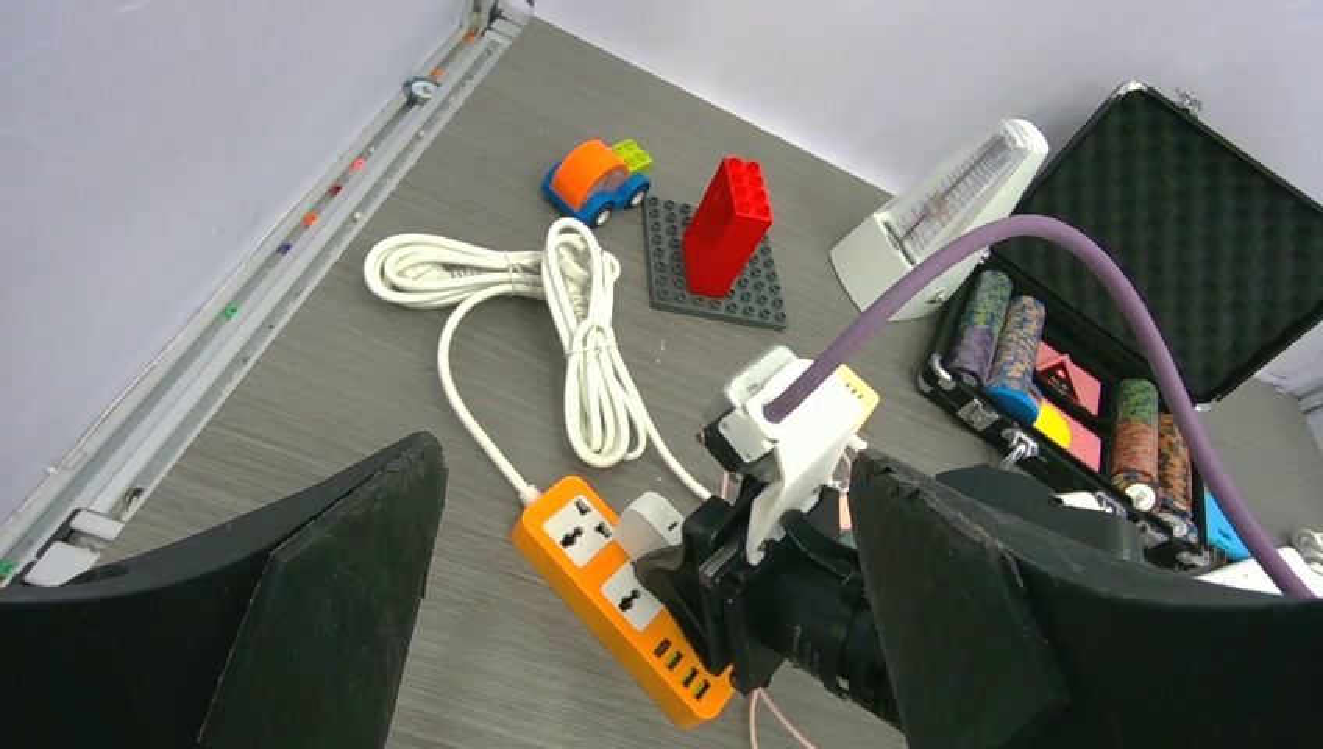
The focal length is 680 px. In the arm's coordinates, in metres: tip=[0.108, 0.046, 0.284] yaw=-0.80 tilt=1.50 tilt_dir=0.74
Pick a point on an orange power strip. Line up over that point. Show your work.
Orange power strip: at (562, 534)
Where the gripper would land: (472, 691)
Error right in the picture ~ 0.036 m
Error up in the picture ~ 0.083 m
Picture right, in the arm's axes = (cos(yaw), sin(yaw)) = (cos(-0.80), sin(-0.80)) = (0.697, -0.717)
Picture up, in the arm's axes = (-sin(yaw), cos(yaw)) = (0.717, 0.697)
Move = error right * picture right + error up * picture up = 0.036 * (0.697, -0.717) + 0.083 * (0.717, 0.697) = (0.085, 0.032) m
Target = tip + move = (0.108, 0.046) + (0.085, 0.032) = (0.193, 0.078) m
Length of the move = sqrt(0.085**2 + 0.032**2) = 0.091 m
Lined up to begin with (within 0.02 m)? 0.091 >= 0.02, so no
